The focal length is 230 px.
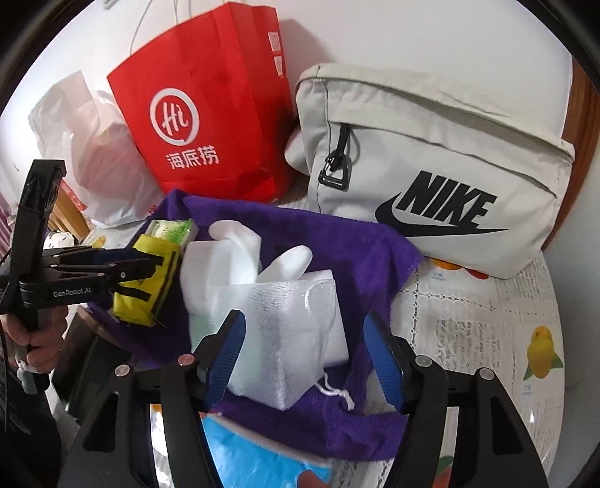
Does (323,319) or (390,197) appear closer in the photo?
(323,319)

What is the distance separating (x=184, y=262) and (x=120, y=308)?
11.7 centimetres

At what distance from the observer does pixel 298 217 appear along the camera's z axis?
251 millimetres

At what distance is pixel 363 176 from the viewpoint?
199 mm

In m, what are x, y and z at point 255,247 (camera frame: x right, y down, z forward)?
(-0.037, -0.006, 0.172)

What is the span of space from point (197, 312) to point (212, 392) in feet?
0.397

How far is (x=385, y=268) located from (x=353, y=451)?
0.152m

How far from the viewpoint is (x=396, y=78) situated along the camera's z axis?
14.9 centimetres

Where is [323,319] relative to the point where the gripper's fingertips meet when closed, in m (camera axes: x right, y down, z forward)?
(0.012, 0.008, 0.024)

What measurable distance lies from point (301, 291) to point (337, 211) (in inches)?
4.81

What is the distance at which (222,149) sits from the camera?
0.815 feet

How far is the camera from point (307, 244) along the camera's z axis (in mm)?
257

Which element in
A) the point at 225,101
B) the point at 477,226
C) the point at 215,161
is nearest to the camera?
the point at 477,226

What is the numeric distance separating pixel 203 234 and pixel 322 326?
0.220 metres

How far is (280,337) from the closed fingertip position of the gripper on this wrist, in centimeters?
3.0

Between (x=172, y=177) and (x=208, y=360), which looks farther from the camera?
(x=172, y=177)

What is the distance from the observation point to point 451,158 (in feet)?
0.518

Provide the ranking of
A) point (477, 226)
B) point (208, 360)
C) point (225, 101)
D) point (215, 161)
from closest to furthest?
point (208, 360) < point (477, 226) < point (225, 101) < point (215, 161)

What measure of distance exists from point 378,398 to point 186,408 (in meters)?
0.160

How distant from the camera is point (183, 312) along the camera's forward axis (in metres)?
0.224

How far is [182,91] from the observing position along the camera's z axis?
188 mm

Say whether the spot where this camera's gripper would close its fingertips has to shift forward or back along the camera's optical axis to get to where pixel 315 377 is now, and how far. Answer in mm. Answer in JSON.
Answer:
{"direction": "forward", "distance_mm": 20}

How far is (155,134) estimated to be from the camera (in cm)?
24.3

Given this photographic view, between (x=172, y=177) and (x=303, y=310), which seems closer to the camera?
(x=303, y=310)

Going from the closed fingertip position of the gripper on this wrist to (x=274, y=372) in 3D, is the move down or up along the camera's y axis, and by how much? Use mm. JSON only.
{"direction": "down", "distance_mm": 41}

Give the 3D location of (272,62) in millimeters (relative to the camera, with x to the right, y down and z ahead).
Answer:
(-40, -234, 206)

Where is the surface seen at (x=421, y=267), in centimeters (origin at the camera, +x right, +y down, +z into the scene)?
(12.6, 1.4, 22.8)
